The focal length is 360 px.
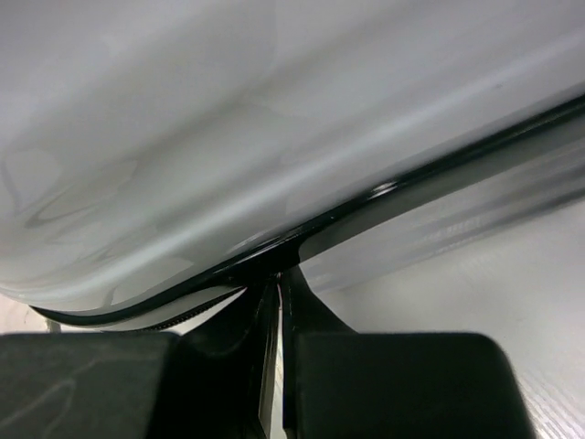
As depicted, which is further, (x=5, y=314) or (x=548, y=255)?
(x=5, y=314)

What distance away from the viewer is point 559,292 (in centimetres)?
18.1

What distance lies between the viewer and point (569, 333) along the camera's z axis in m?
0.17

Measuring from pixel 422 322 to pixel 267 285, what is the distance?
0.399ft

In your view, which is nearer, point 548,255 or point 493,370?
point 493,370

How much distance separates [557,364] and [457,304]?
50 millimetres

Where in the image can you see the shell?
(182, 137)

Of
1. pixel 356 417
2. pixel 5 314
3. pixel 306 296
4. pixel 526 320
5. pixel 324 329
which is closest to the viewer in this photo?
pixel 356 417

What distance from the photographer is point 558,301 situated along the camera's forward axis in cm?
17.9

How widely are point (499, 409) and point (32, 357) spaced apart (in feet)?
0.14

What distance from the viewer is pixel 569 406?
0.16 metres

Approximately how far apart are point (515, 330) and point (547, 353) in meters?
0.02

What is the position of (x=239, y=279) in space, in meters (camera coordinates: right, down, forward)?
(-0.017, 0.018, 0.113)

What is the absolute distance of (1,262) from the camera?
0.11 m

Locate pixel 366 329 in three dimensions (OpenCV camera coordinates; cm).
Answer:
(4.2, 6.2, 20.9)

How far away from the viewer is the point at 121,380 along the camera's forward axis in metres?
0.03

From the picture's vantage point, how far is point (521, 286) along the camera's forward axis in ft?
0.62

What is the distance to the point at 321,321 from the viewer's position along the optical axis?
8.5cm
